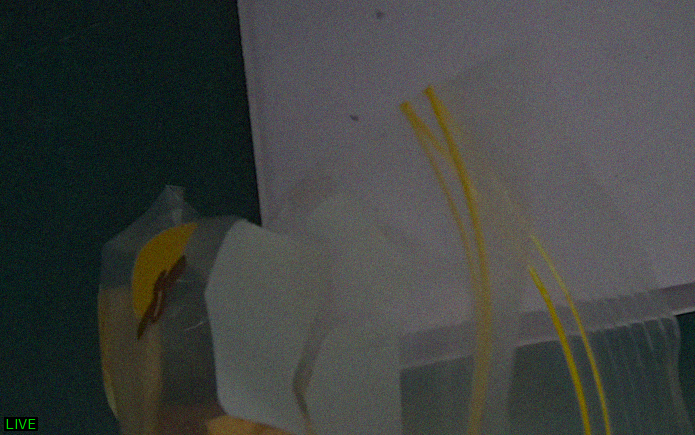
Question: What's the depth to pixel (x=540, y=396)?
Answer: 249mm

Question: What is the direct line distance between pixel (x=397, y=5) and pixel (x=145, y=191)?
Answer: 131mm

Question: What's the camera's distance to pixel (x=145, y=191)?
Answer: 233mm

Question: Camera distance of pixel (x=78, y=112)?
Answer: 230mm

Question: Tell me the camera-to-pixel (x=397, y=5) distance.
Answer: 241mm

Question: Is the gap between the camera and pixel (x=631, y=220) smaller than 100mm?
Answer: no

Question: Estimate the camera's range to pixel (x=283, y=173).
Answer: 236mm

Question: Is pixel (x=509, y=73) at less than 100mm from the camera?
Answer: no

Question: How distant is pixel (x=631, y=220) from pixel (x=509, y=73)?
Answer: 100mm

